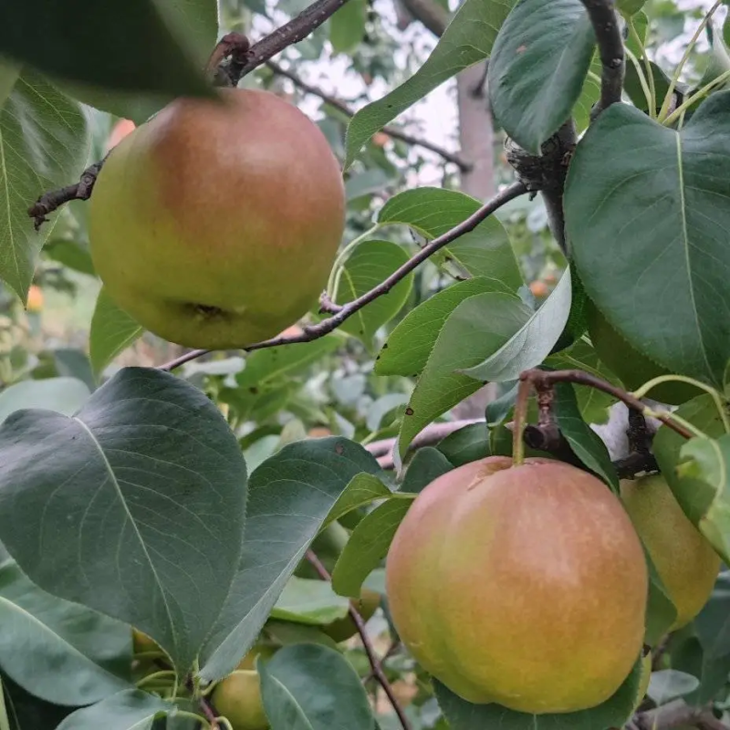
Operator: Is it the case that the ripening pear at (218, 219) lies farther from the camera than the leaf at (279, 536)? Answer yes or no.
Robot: no
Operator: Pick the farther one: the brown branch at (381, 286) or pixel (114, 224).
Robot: the brown branch at (381, 286)
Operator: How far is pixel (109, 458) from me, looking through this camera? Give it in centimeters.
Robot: 34.8 centimeters
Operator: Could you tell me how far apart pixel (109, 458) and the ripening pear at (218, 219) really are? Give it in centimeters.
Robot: 9.5 centimeters
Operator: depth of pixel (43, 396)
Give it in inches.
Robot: 20.5 inches
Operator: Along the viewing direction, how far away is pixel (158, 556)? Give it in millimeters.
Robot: 327 millimeters
